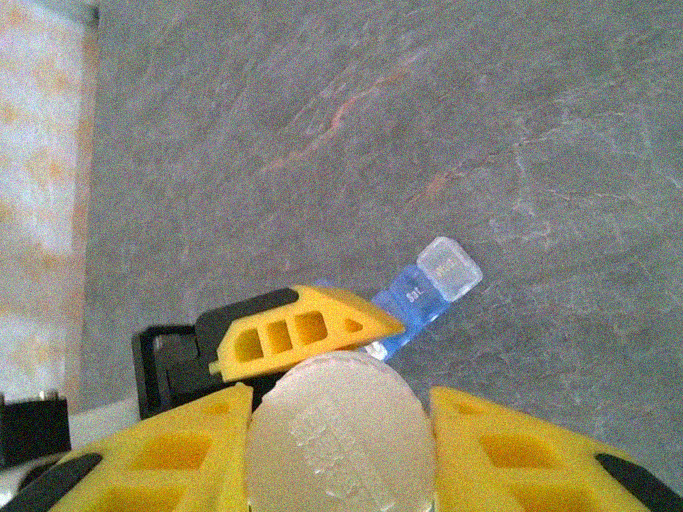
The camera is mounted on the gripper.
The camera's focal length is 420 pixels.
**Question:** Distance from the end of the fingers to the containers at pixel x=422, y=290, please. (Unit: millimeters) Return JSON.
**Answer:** {"value_mm": 202}

